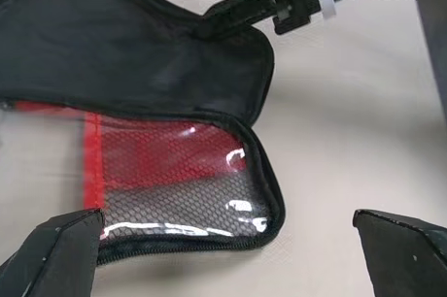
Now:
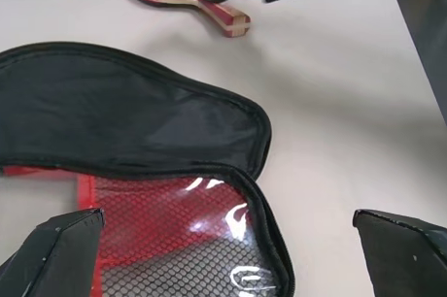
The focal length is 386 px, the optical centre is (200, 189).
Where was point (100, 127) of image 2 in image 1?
[106, 71]
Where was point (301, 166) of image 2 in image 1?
[298, 118]
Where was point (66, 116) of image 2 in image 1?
[73, 59]
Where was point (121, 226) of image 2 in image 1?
[125, 158]
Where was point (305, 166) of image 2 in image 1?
[301, 118]
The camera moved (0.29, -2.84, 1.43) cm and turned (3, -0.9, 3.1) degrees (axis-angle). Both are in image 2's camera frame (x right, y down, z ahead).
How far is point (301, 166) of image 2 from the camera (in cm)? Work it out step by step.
Same point in image 1: (298, 118)
Lens distortion: small
Without the rotation = (298, 118) rotated by (-3, 0.9, -3.1) degrees = (300, 133)
Parallax in y = 133 - 166 = -33 px
Pixels from centre = 133 - 189 = -56 px
Depth = (focal length × move down - pixels from centre × move ahead) / parallax = (386 × (-2.84) - (-56) × 1.43) / (-33) = (-1096.24 - (-80.08)) / (-33) = -1016.16 / (-33) = 30.8 cm
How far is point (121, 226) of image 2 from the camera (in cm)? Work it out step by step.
Same point in image 1: (125, 158)
Lens distortion: small
Without the rotation = (125, 158) rotated by (-3, 0.9, -3.1) degrees = (130, 182)
Parallax in y = 182 - 226 = -44 px
Pixels from centre = 182 - 189 = -7 px
Depth = (focal length × move down - pixels from centre × move ahead) / parallax = (386 × (-2.84) - (-7) × 1.43) / (-44) = (-1096.24 - (-10.01)) / (-44) = -1086.23 / (-44) = 24.7 cm
